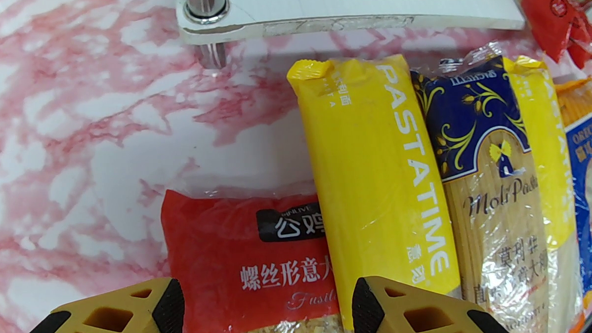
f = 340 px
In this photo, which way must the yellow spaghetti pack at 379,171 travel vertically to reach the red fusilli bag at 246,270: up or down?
Down.
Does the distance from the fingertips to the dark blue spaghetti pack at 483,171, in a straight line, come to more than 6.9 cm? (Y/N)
Y.
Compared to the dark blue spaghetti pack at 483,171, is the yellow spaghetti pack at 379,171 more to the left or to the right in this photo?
Left.
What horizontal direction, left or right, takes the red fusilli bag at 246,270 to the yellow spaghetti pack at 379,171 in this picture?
Right.
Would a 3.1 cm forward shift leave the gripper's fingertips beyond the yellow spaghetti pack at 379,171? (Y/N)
N.
